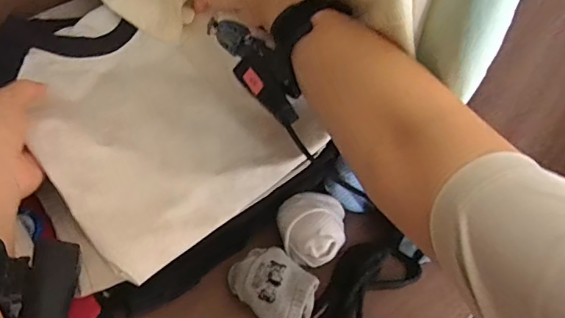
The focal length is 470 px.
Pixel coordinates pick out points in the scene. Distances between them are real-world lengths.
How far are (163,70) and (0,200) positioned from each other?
241 millimetres

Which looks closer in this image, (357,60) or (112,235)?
(357,60)

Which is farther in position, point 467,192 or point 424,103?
point 424,103

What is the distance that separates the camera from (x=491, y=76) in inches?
15.57

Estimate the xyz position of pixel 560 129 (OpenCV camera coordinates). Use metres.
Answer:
(0.200, -0.021, 0.387)

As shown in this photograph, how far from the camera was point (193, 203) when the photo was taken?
1.282ft

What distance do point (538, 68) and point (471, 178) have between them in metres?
0.155

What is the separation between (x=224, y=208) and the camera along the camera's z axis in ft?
1.301

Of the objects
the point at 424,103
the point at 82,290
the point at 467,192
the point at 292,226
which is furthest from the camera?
the point at 292,226

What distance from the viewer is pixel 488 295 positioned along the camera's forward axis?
0.843ft

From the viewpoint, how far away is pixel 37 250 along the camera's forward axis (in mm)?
277

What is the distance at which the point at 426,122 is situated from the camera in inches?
11.79

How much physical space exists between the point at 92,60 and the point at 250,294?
0.933 ft

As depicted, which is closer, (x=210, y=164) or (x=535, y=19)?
(x=535, y=19)

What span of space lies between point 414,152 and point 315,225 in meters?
0.166

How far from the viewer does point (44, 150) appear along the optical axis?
1.201 ft

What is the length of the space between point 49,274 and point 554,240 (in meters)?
0.274

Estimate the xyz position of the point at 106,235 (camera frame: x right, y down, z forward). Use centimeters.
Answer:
(-14.6, 6.3, 36.3)

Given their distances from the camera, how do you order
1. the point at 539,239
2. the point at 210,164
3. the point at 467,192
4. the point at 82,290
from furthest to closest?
the point at 210,164 → the point at 82,290 → the point at 467,192 → the point at 539,239

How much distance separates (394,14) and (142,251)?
0.832ft

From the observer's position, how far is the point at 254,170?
16.42 inches

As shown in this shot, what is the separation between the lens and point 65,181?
365mm

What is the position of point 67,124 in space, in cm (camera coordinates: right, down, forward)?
(-19.1, -3.0, 38.5)
